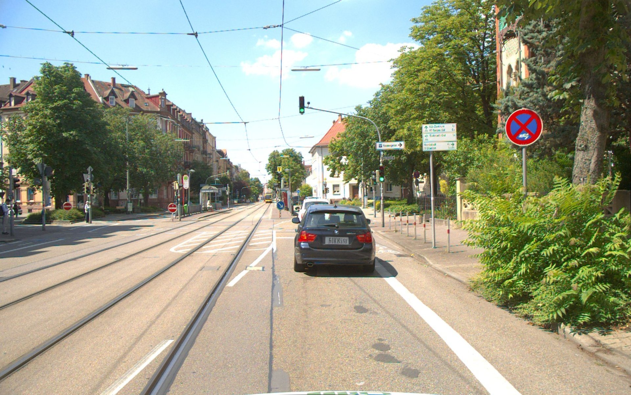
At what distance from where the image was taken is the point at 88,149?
46346mm

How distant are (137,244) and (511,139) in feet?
47.4

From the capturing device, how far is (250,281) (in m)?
9.91

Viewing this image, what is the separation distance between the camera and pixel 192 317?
7.00 meters

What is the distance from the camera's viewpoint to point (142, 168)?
6369 cm

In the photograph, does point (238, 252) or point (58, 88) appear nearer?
point (238, 252)

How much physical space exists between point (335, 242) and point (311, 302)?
8.67 feet

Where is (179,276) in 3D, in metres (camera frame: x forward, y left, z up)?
(10.60, 2.81, -1.57)

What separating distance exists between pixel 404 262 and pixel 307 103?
15471 mm

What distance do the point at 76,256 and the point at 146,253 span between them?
6.75ft

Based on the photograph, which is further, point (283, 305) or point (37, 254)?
point (37, 254)

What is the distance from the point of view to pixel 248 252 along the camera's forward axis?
15148 millimetres

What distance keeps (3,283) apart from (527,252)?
9.79m

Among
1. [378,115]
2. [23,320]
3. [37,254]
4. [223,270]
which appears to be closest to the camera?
[23,320]

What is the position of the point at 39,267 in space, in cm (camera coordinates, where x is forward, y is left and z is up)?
(1301, 690, -171)

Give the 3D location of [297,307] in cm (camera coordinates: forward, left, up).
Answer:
(767, 33, -156)

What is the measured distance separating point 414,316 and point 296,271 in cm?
452

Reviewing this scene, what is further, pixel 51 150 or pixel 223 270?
pixel 51 150

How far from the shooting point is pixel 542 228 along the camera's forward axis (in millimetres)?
7595

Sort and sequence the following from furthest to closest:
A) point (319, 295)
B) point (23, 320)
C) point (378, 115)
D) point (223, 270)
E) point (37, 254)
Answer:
1. point (378, 115)
2. point (37, 254)
3. point (223, 270)
4. point (319, 295)
5. point (23, 320)

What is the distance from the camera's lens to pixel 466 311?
7573 mm

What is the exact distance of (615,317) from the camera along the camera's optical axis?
6.13 metres

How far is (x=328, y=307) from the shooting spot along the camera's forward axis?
773cm
